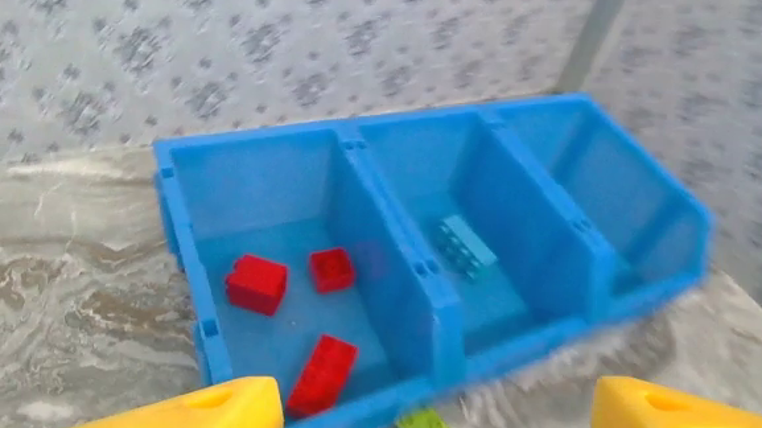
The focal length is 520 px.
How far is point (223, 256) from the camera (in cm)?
46.1
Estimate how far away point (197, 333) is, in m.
0.310
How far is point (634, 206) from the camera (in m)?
0.562
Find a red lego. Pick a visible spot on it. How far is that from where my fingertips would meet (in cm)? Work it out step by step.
Where the fingertips would meet: at (436, 405), depth ≈ 9.3 cm
Red lego: at (333, 272), depth ≈ 45.5 cm
Forward = object depth - fingertip depth = 45.5 - 9.3 = 36.2 cm
Right of the fingertips ≈ -8.5 cm
Down from the fingertips ≈ 1.9 cm
Straight-line distance = √(forward² + right² + down²) = √(36.2² + (-8.5)² + 1.9²) = 37.2 cm
